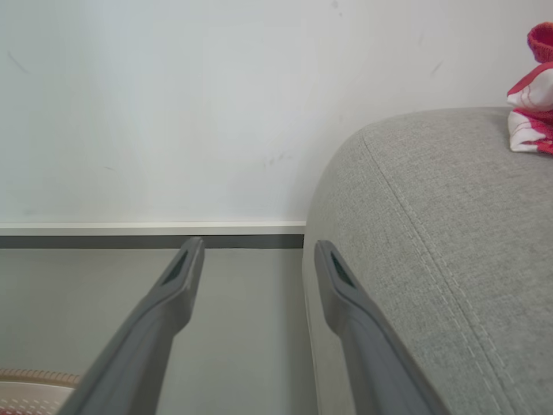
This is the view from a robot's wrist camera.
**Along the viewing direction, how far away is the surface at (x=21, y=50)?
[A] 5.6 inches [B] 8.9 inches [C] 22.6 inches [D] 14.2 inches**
D

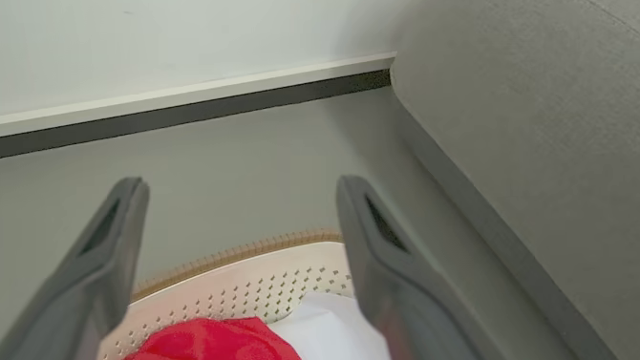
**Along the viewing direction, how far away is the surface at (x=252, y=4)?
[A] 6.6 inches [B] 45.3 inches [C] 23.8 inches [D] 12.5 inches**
C

